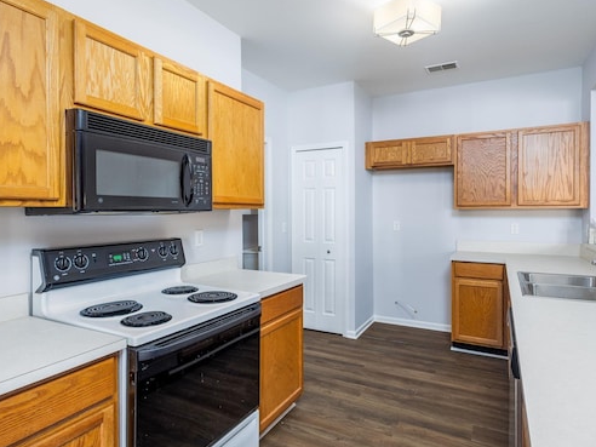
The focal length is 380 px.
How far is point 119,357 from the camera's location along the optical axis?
1.35 metres

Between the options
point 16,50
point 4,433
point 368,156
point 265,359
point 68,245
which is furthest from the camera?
point 368,156

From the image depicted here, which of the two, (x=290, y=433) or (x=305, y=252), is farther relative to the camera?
(x=305, y=252)

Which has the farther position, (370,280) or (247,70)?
(370,280)

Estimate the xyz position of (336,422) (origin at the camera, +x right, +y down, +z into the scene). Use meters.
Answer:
(0.24, 1.22, 2.37)

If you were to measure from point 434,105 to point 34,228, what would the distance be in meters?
3.71

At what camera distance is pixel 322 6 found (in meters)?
2.37

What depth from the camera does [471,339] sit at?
340 cm

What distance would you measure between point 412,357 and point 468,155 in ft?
6.39

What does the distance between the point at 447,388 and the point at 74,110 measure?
287 centimetres

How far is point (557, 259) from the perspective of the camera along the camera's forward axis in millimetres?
3186

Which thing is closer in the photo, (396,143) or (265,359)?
(265,359)

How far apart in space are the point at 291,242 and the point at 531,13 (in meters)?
2.88

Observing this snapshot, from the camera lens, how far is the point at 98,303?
5.83ft

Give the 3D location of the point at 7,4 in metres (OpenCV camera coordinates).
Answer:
(-0.98, -0.74, 1.28)

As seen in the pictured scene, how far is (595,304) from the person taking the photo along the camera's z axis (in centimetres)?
175

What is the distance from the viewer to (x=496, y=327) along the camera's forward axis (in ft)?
10.8

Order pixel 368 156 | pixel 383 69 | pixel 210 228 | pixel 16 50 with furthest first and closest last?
1. pixel 368 156
2. pixel 383 69
3. pixel 210 228
4. pixel 16 50

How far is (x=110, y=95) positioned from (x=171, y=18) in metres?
0.93

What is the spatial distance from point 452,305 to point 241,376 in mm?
2375

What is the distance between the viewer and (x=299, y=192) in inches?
163

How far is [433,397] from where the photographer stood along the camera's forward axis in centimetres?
265

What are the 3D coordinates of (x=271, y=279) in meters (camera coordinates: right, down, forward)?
(-0.16, 0.35, 2.40)
